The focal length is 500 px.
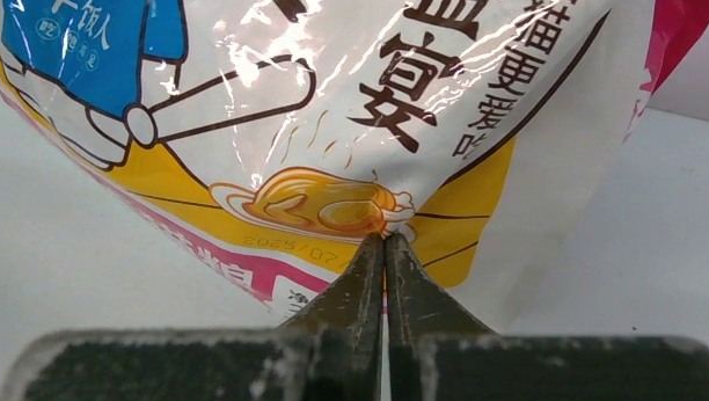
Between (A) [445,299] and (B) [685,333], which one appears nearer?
(A) [445,299]

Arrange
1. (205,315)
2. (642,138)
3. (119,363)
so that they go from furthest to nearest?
(642,138) → (205,315) → (119,363)

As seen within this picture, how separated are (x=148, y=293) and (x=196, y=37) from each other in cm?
16.0

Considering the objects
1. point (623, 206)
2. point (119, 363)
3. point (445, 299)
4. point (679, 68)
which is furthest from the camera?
point (679, 68)

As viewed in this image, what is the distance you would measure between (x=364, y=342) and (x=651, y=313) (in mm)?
256

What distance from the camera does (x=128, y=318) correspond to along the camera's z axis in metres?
0.241

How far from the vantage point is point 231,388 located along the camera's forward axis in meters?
0.033

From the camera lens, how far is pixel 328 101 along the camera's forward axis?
11.9 centimetres

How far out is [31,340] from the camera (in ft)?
0.763

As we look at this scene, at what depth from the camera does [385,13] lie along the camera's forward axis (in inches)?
4.29

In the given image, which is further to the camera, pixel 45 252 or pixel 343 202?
pixel 45 252

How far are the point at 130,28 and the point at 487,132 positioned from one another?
0.312ft

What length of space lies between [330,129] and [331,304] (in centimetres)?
4.6

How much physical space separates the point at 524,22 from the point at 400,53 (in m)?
0.027

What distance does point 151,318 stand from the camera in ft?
0.794

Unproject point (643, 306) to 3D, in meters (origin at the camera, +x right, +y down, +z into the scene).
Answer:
(0.162, 0.059, 0.269)

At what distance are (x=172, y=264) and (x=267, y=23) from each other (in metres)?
0.171

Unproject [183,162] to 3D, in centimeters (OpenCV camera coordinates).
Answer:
(-4.7, -1.1, 14.1)

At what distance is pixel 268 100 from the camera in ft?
0.410

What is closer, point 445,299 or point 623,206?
point 445,299

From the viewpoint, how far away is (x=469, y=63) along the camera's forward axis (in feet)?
0.349

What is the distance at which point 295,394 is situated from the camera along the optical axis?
0.113ft

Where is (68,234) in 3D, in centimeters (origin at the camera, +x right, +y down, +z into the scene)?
(-14.2, 1.7, 25.7)
